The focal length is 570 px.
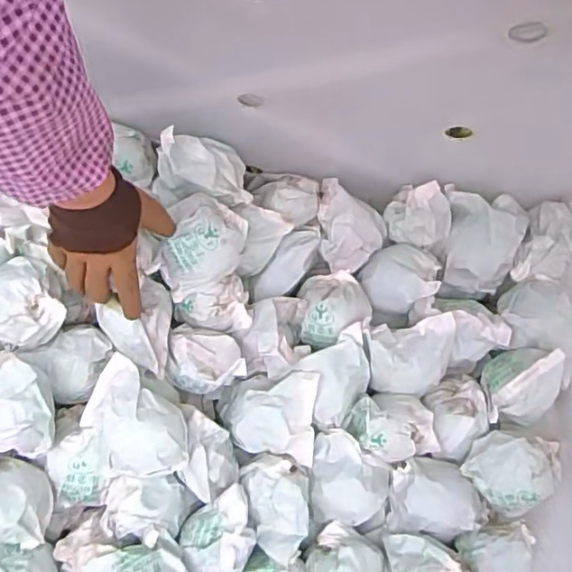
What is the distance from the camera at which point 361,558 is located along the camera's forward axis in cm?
64.0

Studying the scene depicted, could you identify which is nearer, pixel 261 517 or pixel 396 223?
pixel 261 517

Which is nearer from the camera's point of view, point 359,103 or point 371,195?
point 359,103

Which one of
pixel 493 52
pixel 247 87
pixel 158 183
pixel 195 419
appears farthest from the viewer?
pixel 158 183

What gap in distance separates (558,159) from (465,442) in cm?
34.7

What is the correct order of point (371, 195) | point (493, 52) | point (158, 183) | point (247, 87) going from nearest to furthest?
point (493, 52) → point (247, 87) → point (158, 183) → point (371, 195)

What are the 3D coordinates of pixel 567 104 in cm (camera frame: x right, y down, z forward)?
(25.7, -16.7, 52.3)

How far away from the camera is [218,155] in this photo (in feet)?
2.232

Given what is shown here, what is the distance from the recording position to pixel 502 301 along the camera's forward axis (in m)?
0.740

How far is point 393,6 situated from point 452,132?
18.4cm

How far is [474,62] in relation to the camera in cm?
51.3

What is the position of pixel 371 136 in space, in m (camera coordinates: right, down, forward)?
(0.097, -0.170, 0.649)

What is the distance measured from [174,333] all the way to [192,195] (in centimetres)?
16.8

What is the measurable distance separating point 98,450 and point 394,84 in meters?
0.500

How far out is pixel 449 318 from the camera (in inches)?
27.42

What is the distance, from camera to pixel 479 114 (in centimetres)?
57.8

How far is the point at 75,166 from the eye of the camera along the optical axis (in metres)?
0.419

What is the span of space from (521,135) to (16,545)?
69.4 cm

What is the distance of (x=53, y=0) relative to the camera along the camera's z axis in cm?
32.8

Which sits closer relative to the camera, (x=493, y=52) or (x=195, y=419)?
(x=493, y=52)

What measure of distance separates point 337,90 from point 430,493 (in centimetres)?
46.7

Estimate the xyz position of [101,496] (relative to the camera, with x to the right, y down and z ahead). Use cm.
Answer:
(-21.6, 24.6, 66.8)

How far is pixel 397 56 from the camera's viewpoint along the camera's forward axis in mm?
526
